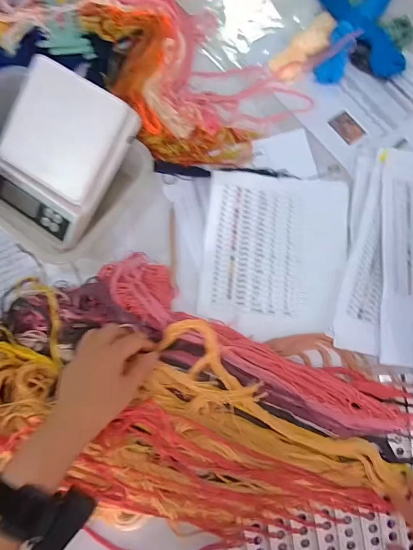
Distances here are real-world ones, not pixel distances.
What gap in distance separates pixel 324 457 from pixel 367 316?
191 mm

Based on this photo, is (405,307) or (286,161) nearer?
(405,307)

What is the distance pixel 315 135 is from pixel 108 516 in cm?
60.3

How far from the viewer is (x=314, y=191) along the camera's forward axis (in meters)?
0.530

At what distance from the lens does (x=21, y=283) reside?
1.665 feet

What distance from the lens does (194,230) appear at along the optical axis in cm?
52.8

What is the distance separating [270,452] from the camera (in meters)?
0.430

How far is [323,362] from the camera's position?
47.9 centimetres

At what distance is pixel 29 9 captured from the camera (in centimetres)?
59.6

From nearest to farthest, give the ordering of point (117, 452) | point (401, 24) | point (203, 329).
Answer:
point (117, 452), point (203, 329), point (401, 24)

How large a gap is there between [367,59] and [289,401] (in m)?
0.548

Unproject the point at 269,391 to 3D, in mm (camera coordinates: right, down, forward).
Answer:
(81, 149, 450)

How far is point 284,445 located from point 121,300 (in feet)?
0.900

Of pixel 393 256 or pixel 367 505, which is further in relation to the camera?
pixel 393 256

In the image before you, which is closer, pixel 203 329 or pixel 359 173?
pixel 203 329

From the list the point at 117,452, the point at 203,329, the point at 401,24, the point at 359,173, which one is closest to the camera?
the point at 117,452

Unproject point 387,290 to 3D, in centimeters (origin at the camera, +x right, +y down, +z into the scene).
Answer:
(25.4, 2.1, 48.7)

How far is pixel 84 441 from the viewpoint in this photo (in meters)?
0.345

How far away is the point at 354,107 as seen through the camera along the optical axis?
0.571m

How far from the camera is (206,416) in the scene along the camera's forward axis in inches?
17.17

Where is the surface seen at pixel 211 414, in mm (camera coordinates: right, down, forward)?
(7, 172, 439)

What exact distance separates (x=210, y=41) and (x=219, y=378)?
0.554 metres

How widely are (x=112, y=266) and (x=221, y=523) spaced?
1.151 ft
